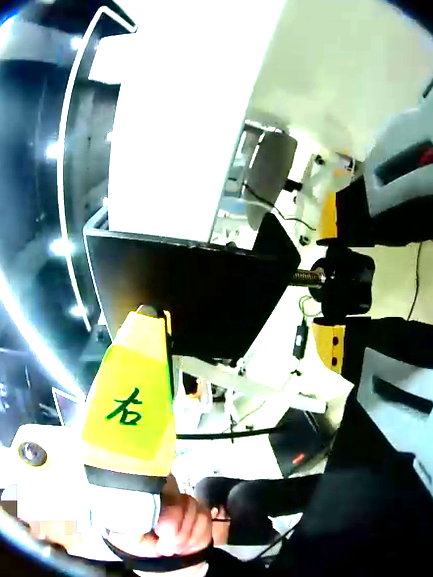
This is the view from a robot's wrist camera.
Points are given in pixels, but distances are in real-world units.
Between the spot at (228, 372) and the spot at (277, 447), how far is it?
Around 702 mm, point to point.
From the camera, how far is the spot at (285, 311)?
It's about 1321 mm away.
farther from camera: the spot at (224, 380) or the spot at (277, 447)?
I'd go with the spot at (277, 447).
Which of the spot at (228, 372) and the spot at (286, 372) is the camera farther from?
Looks like the spot at (286, 372).
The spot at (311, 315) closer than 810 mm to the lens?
no
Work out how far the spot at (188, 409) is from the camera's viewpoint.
It's roughly 1292 mm from the lens.
